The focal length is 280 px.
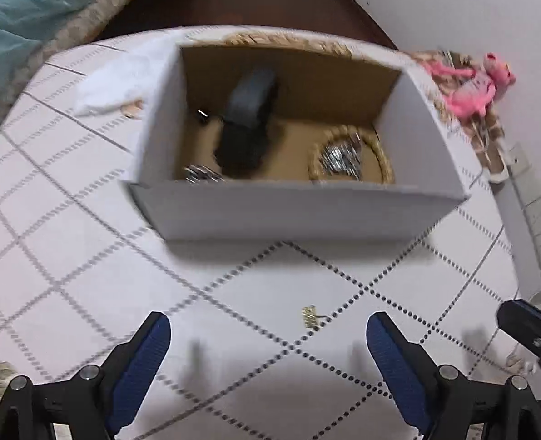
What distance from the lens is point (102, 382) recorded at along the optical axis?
62 millimetres

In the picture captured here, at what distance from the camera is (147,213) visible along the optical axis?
0.438ft

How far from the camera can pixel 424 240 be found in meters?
0.19

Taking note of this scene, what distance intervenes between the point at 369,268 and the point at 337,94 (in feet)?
0.45

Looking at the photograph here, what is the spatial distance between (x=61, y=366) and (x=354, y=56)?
0.968 ft

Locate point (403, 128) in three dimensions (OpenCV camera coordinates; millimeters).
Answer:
(102, -72, 191)

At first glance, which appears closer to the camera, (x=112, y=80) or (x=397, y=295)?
(x=397, y=295)

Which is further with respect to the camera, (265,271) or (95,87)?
(95,87)

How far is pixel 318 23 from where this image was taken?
1222 millimetres

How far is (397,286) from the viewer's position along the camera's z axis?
6.90 inches

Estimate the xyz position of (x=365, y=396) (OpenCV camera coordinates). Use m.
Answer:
(0.060, 0.108, 0.141)

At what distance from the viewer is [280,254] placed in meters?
0.18

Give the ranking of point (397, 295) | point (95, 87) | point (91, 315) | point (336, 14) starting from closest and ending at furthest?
point (91, 315), point (397, 295), point (95, 87), point (336, 14)

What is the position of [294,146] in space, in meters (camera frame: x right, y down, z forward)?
(0.019, -0.058, 0.214)

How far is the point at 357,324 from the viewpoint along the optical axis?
161mm

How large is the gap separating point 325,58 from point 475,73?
0.77 metres

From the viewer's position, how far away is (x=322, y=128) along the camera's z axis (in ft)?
0.74

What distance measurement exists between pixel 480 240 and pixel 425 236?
0.07m

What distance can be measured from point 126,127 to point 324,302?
210 mm

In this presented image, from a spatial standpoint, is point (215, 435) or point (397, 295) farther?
point (397, 295)

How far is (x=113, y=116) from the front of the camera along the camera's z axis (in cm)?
21.3

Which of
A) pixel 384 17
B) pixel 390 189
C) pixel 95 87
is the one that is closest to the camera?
pixel 390 189

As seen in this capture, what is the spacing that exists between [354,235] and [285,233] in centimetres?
4.6
